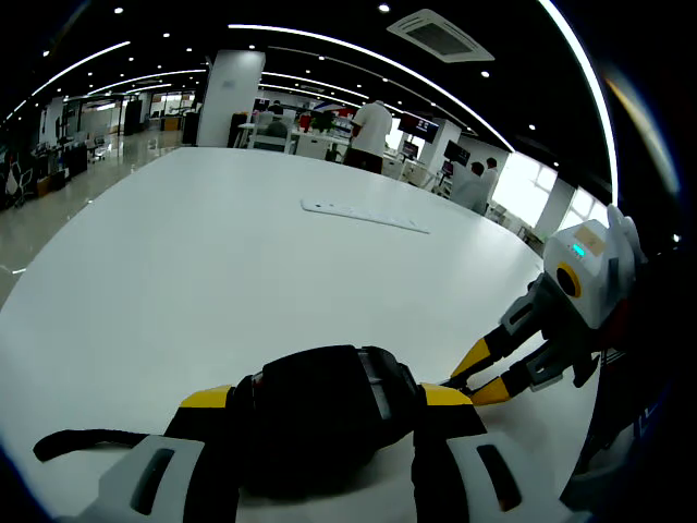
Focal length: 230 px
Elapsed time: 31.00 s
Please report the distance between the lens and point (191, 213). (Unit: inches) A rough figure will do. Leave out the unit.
11
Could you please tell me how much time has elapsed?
The elapsed time is 31.00 s.
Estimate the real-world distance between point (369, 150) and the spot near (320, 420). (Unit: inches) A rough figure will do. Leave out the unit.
107
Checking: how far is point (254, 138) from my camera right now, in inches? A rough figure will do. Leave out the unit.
93
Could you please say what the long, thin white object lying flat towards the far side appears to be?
A power strip
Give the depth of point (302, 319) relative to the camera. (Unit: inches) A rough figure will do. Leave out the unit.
8
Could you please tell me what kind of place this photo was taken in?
An open-plan office
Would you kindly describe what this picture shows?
A gripper with yellow-tipped fingers holds a black object over a white table, with a second gripper reaching in from the right and people standing in the background.
